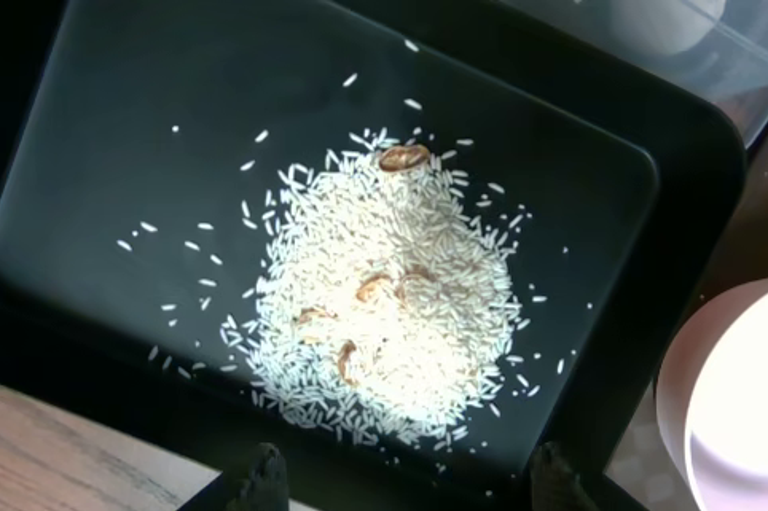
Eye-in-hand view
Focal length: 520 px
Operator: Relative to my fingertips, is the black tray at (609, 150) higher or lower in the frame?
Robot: Higher.
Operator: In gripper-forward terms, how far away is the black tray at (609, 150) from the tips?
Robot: 147 mm.
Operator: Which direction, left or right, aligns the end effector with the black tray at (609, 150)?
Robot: Right.
